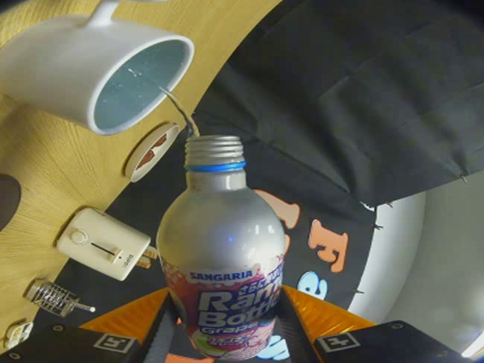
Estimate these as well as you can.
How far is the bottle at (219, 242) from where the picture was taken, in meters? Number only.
0.10
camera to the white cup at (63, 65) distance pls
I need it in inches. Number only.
3
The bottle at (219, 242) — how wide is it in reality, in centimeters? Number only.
6
